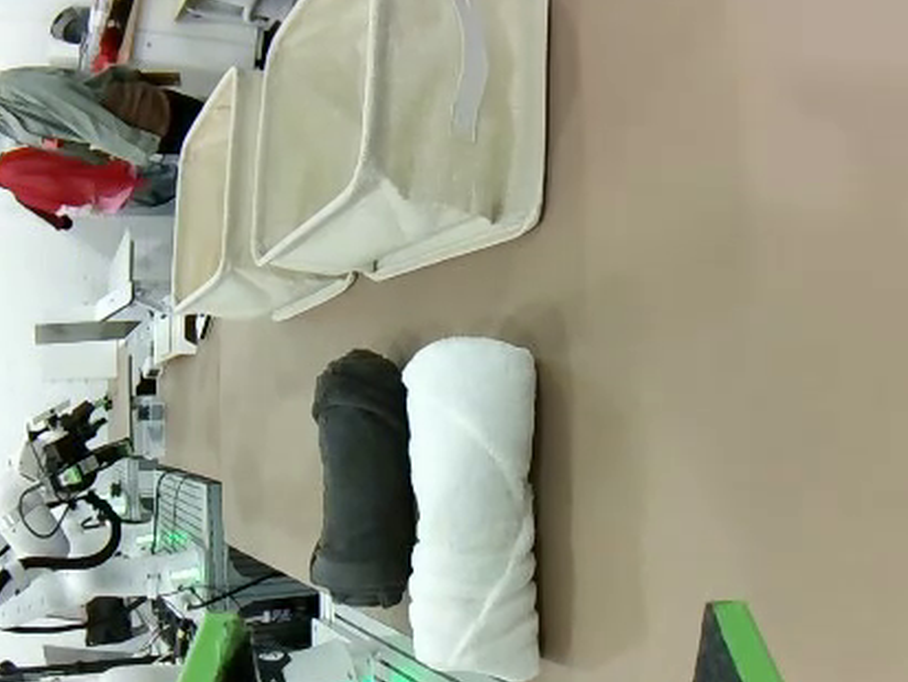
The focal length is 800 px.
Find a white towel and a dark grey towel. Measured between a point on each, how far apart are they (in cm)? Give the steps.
White towel: pixel (469, 383), depth: about 48.4 cm
Dark grey towel: pixel (361, 564), depth: about 62.8 cm
Offset across the image: about 16.4 cm
Depth offset = 62.8 - 48.4 = 14.4 cm
Distance = sqrt(offset across the image^2 + depth offset^2) = sqrt(16.4^2 + 14.4^2) = 21.8 cm
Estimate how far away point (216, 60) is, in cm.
440.0
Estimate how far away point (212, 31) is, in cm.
437.4
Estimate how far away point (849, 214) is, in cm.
32.1
